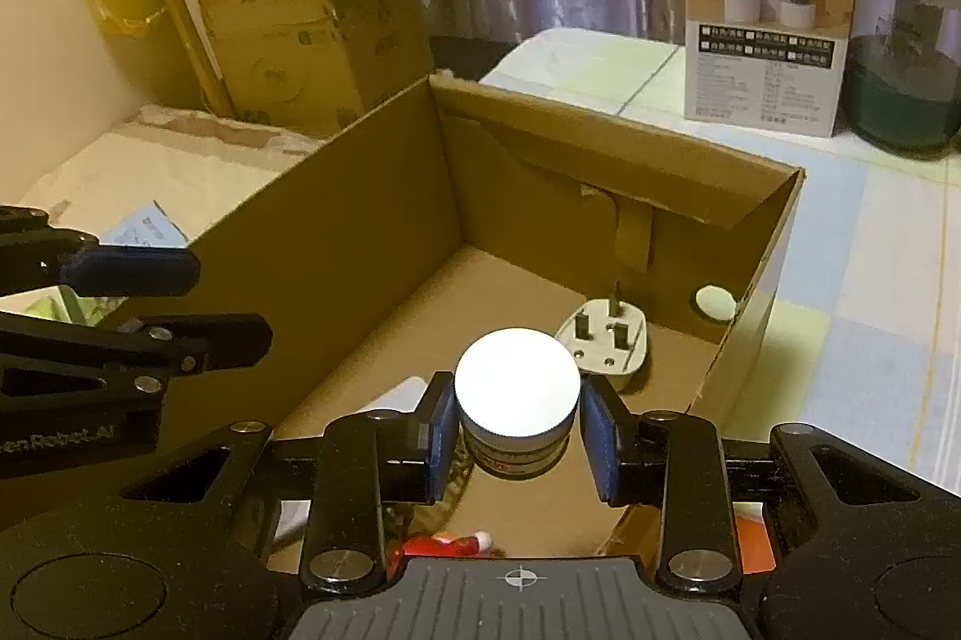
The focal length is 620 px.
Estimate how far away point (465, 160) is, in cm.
35.6
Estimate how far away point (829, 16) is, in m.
0.392
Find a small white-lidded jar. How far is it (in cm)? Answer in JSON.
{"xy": [517, 396], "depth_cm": 12.5}
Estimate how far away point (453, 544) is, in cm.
23.4
